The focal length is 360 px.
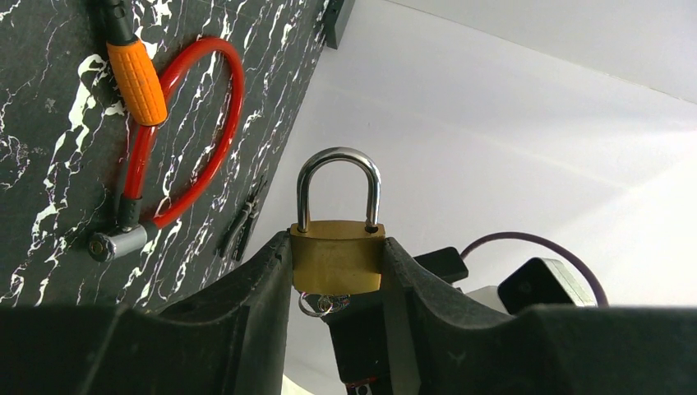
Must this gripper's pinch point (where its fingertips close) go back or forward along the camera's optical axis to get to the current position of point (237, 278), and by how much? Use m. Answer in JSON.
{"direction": "back", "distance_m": 0.054}

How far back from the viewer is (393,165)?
784 millimetres

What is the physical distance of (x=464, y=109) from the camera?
2.605ft

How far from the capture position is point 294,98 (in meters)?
0.708

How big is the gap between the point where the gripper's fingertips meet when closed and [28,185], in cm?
20.0

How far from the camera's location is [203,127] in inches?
15.48

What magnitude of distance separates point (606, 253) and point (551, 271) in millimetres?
684

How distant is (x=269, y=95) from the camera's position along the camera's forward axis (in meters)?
0.562

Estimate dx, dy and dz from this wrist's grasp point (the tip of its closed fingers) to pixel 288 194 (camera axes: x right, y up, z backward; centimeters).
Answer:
(-11.6, 3.2, -63.1)

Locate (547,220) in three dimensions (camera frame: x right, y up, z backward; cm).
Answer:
(44.3, -4.1, -76.0)

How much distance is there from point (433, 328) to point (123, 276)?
367mm

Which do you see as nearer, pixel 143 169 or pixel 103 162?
pixel 103 162

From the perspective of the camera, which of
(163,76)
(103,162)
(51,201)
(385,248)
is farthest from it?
(163,76)

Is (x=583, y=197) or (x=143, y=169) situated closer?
(x=143, y=169)

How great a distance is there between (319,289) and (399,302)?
56 mm

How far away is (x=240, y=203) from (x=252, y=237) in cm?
18.2

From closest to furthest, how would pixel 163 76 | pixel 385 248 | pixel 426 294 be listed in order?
pixel 426 294 < pixel 385 248 < pixel 163 76

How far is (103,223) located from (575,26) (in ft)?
2.852

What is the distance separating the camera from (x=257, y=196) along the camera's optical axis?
0.672 m

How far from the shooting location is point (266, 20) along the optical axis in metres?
0.454

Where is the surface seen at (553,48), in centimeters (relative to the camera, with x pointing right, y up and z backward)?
(47.1, 34.0, -78.3)

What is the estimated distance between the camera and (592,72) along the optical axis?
79.2cm

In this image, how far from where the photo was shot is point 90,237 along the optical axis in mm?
275

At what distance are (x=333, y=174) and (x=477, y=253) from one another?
355 millimetres

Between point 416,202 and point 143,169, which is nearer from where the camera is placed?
point 143,169

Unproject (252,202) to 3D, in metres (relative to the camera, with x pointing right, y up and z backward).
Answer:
(-0.162, -0.003, -0.647)

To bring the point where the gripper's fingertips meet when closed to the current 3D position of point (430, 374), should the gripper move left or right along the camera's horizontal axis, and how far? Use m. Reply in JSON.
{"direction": "right", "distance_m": 0.018}
